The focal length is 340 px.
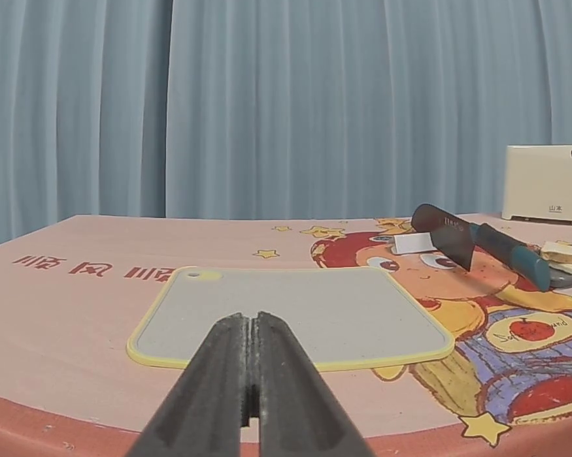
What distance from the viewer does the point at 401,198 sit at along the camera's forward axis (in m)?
1.245

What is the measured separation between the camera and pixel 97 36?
98.4 cm

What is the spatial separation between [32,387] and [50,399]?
1.9cm

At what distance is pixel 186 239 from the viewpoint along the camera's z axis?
0.553 m

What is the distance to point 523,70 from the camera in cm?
118.2

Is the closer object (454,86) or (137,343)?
(137,343)

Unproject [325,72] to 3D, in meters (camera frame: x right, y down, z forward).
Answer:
(0.150, -0.546, 1.120)

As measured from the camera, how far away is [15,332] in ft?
0.765

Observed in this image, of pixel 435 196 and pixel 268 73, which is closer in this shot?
pixel 268 73

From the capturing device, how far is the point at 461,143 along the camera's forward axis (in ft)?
4.149

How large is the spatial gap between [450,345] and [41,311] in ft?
1.159

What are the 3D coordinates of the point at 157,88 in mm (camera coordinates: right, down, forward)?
(-450, -485, 1069)

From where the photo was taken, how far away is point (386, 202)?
1.238 metres

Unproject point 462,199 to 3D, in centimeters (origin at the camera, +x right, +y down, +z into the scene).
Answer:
(71.3, -9.3, 131.6)

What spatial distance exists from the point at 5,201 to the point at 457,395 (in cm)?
156.3

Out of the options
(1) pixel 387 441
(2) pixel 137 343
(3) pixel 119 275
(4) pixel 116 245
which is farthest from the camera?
(4) pixel 116 245

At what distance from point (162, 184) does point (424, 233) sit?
3.076 feet

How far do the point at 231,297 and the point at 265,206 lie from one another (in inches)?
35.53

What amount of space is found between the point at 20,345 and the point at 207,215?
0.997 meters

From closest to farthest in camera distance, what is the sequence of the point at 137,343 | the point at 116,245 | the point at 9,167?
the point at 137,343
the point at 116,245
the point at 9,167

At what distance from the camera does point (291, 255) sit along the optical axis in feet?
1.621

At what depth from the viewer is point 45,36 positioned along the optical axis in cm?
98.7

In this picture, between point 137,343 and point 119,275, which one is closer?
point 137,343
